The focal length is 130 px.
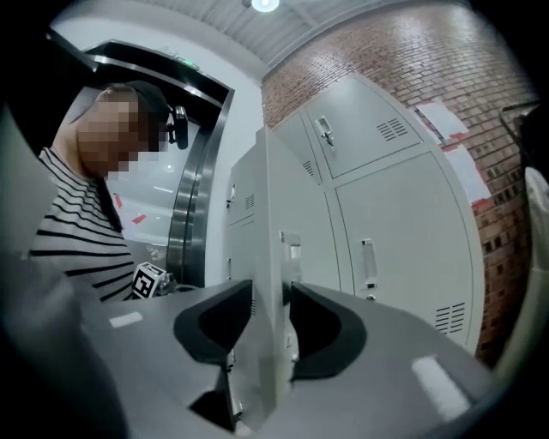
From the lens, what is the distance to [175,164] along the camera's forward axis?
782 mm

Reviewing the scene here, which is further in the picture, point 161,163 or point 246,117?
point 246,117

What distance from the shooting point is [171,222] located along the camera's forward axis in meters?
0.68

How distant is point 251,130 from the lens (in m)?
1.28

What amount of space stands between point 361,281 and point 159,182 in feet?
3.69

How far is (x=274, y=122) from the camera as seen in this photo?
1351 millimetres

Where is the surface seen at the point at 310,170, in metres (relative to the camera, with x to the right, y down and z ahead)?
(0.115, -0.153, 0.392)

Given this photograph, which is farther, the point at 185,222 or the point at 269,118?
the point at 269,118

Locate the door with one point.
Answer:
[270,214]

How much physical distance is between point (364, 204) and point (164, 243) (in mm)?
952

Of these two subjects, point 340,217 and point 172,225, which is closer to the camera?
point 340,217

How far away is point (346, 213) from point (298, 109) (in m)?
0.55

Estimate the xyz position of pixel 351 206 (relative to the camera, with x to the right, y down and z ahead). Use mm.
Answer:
(185, -29, 287)

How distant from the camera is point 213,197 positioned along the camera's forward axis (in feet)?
2.41

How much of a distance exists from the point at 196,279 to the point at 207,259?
11.8cm

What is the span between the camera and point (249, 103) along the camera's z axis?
1461mm

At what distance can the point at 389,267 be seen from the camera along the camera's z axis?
0.20 meters

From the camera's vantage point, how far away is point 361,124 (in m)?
0.29
